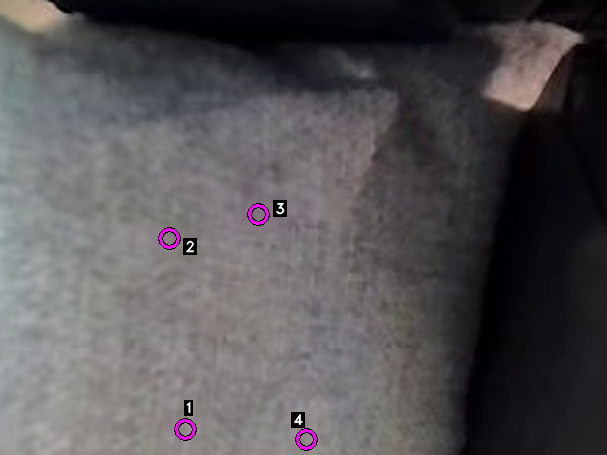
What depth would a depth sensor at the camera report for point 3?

6.8 cm.

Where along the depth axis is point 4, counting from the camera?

7.1 cm.

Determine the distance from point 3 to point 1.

2.6 cm.

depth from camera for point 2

6.7 cm.

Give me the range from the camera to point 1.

6.9 cm.

